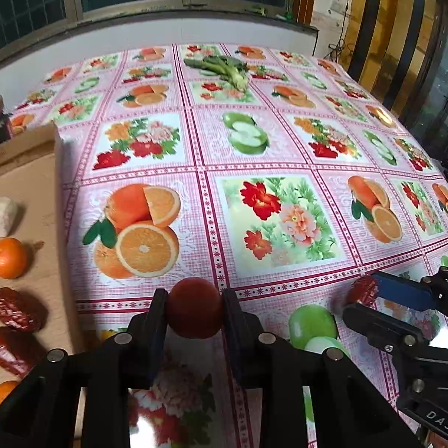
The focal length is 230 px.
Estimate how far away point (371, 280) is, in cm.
11.4
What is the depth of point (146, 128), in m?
0.25
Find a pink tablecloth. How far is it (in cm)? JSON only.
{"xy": [279, 149], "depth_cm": 23.0}
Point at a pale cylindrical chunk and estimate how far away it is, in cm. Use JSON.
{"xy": [3, 216], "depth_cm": 15.0}
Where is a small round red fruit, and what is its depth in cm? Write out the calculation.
Position in the image: (194, 309)
Edge pixels: (167, 308), (223, 308)
Apparent size = 223 − 167 = 56 px
True size ≈ 2.7 cm
Depth = focal length × true size / apparent size = 230 × 2.7 / 56 = 11.1 cm
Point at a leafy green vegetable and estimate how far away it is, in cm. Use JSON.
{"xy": [224, 69], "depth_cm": 32.9}
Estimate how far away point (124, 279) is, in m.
0.15
